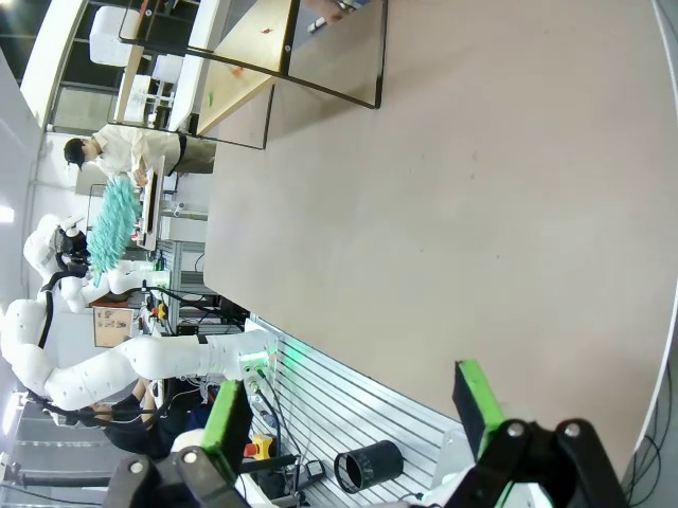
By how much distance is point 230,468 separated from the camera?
0.117m

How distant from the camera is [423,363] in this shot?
43.3 cm

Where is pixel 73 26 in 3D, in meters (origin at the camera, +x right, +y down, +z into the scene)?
(-3.445, -3.033, 3.378)

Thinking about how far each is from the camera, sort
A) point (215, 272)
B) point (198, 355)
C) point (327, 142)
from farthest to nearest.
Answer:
point (215, 272)
point (198, 355)
point (327, 142)

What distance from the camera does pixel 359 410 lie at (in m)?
0.742

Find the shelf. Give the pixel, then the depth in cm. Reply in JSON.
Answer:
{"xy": [255, 54], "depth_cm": 49.9}

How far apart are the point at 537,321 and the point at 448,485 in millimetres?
284

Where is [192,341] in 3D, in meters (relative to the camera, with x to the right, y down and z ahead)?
(-0.397, 0.218, 0.963)

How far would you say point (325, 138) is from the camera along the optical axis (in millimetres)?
631

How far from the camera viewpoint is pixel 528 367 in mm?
323

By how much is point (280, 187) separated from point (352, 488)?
593mm

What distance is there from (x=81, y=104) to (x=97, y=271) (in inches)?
184.67

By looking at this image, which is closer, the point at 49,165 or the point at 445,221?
the point at 445,221

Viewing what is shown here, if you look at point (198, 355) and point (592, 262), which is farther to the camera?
point (198, 355)

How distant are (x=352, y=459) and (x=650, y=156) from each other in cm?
63.4

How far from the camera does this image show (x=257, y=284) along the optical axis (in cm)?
82.5

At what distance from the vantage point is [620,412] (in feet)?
0.790

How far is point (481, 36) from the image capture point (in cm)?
37.3
